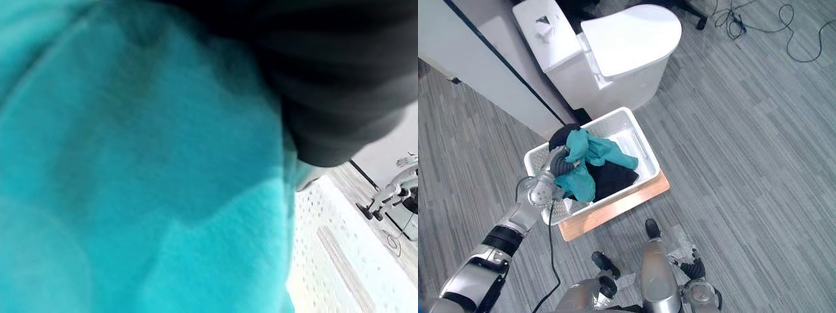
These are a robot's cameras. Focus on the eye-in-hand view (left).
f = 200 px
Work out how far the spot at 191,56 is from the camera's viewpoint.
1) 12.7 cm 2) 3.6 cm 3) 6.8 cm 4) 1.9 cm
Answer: 3
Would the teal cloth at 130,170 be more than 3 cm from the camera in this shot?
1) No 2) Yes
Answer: 2
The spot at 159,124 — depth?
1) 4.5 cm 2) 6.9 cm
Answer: 2
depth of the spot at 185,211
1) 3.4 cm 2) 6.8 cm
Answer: 2
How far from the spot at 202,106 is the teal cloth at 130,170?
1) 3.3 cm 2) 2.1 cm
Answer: 1
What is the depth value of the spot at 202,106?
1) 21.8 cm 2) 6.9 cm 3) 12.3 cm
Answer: 2
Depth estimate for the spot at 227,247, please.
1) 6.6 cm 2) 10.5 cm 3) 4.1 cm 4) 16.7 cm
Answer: 1
